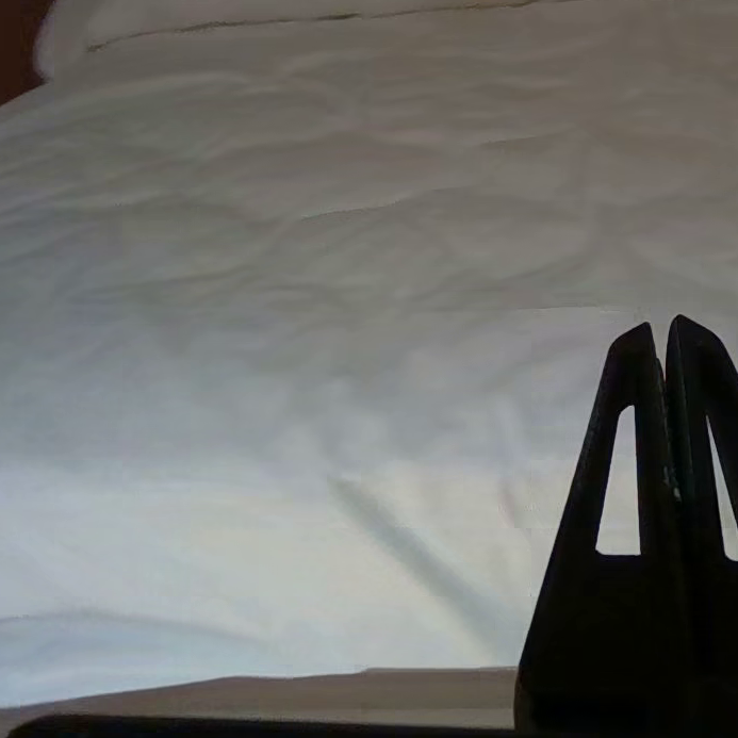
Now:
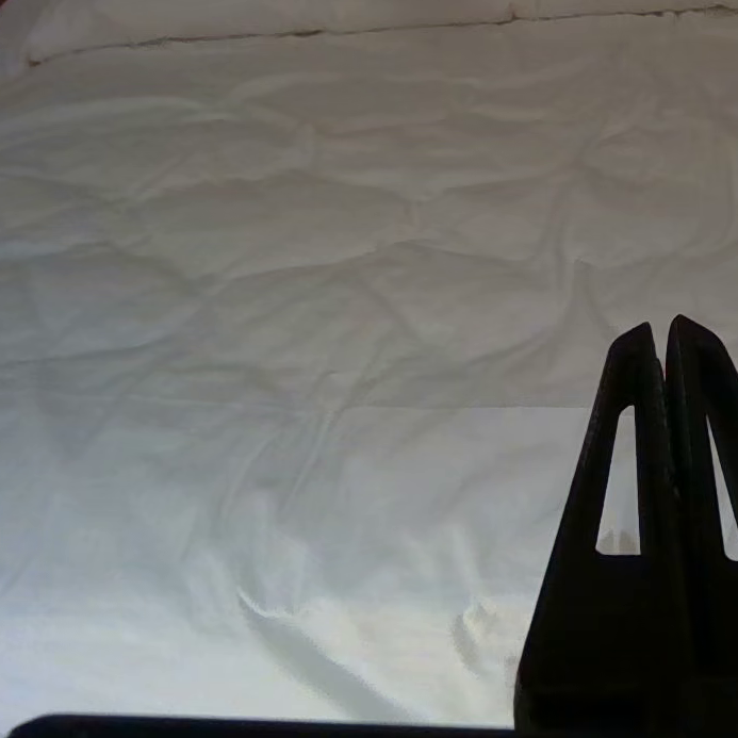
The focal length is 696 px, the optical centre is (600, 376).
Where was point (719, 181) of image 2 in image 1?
[725, 134]
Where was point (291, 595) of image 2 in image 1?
[366, 461]
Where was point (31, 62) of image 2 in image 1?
[89, 47]
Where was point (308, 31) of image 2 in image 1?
[342, 15]
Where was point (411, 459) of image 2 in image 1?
[463, 352]
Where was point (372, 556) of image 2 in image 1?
[433, 427]
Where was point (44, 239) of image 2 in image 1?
[123, 191]
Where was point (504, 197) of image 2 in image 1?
[531, 150]
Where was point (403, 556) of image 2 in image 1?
[459, 426]
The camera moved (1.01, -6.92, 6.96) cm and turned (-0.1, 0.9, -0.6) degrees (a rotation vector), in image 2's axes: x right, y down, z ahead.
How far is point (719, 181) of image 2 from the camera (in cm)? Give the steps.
In image 1: (725, 134)
Lens distortion: small
Without the rotation = (725, 134) rotated by (0.1, -0.9, 0.6) degrees = (716, 135)
Shift in y = 135 − 181 = -46 px
Pixels from centre = 135 − 376 = -241 px
Depth = (focal length × move down − pixels from centre × move ahead) / shift = (696 × (-6.92) − (-241) × 6.96) / (-46) = (-4816.32 − (-1677.36)) / (-46) = -3138.96 / (-46) = 68.2 cm
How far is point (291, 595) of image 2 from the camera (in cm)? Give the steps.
In image 1: (366, 461)
Lens distortion: small
Without the rotation = (366, 461) rotated by (0.1, -0.9, 0.6) degrees = (353, 458)
Shift in y = 458 − 595 = -137 px
Pixels from centre = 458 − 376 = 82 px
Depth = (focal length × move down − pixels from centre × move ahead) / shift = (696 × (-6.92) − 82 × 6.96) / (-137) = (-4816.32 − 570.72) / (-137) = -5387.04 / (-137) = 39.3 cm
